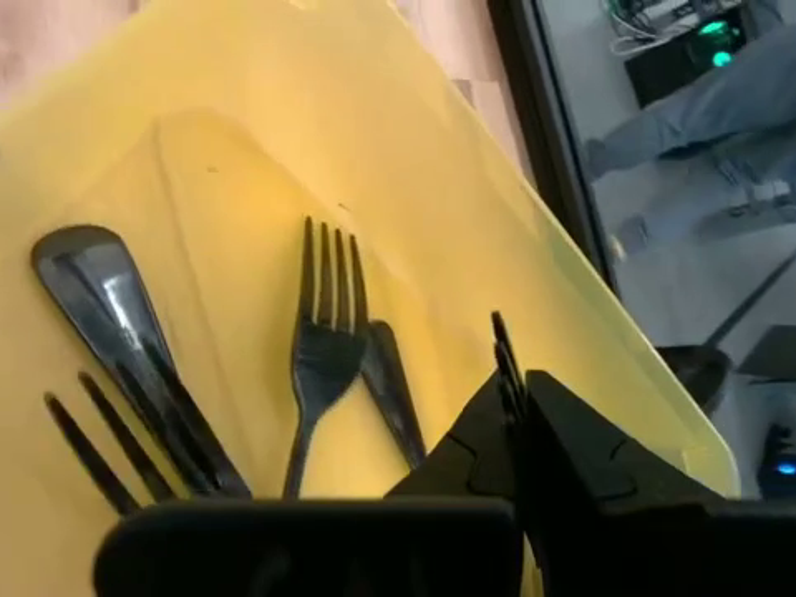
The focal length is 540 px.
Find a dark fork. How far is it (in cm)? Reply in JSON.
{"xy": [332, 312], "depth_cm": 16.9}
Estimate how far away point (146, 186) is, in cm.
14.0
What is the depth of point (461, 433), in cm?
7.6
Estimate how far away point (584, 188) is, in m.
0.27
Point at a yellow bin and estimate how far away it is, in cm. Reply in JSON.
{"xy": [257, 113], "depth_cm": 16.4}
